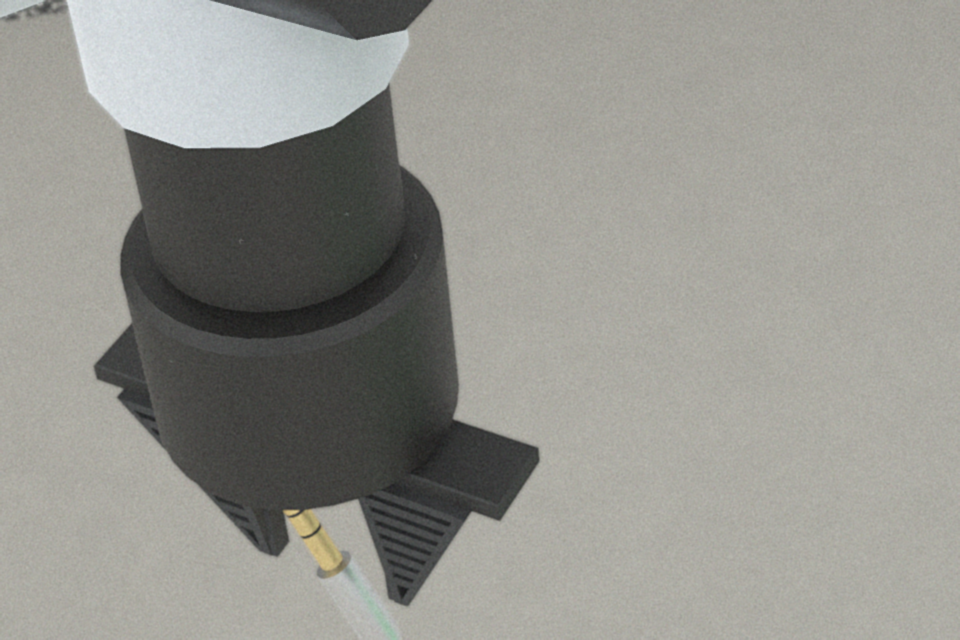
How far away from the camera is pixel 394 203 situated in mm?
482

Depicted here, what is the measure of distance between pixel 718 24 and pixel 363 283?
7.195ft

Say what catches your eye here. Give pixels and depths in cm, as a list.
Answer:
- plug (345, 581): 57.8 cm

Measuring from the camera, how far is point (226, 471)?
505mm

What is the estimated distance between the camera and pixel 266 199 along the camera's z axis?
454mm

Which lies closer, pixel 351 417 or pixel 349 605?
pixel 351 417

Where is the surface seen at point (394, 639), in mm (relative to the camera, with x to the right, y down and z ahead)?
(-23, 86, 589)

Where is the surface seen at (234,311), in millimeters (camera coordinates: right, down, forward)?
(-54, -2, 481)

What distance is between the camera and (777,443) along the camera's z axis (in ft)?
6.812

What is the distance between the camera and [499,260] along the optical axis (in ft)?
7.522

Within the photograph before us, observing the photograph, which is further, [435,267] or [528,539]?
[528,539]

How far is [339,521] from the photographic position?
2008 millimetres

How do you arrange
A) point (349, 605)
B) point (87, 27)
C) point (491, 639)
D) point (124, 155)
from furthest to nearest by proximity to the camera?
point (124, 155)
point (491, 639)
point (349, 605)
point (87, 27)

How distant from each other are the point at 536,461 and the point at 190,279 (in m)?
0.100

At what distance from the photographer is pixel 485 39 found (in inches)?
102.80

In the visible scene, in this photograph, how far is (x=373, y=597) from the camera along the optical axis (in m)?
0.584

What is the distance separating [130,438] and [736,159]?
0.760 metres

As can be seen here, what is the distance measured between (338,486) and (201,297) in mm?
58
